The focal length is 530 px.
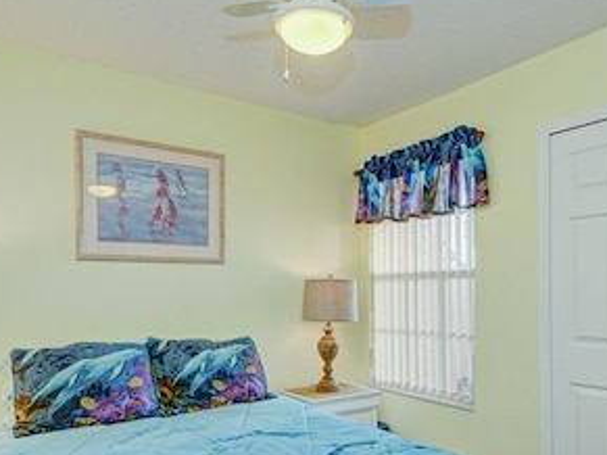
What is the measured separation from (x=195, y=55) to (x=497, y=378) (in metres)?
2.44

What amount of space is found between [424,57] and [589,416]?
2.01 metres

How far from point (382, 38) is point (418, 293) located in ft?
5.39

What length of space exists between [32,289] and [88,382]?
73 centimetres

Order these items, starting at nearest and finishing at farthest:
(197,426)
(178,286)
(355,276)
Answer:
(197,426), (178,286), (355,276)

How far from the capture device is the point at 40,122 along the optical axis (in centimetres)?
288

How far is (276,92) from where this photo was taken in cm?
345

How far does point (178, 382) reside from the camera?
2.65 m

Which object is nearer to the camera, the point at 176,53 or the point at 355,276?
the point at 176,53

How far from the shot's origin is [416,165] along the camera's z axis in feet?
11.5

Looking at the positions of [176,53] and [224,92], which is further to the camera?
[224,92]

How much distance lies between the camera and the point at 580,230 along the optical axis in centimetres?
268

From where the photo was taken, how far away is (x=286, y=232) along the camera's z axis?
3718 mm

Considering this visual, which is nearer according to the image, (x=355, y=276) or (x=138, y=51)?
(x=138, y=51)

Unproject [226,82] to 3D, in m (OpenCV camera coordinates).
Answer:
(-0.46, -0.85, 3.29)

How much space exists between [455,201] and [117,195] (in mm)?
1962

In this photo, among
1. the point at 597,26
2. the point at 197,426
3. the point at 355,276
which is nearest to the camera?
the point at 197,426

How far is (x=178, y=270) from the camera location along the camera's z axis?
3.23 m

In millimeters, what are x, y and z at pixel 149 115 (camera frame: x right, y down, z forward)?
(-910, -640, 3228)

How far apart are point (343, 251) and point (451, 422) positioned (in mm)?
1429

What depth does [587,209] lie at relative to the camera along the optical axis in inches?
105

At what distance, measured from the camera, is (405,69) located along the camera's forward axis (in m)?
3.09

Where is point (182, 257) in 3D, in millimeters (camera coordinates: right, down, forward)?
(-735, 197, 3234)
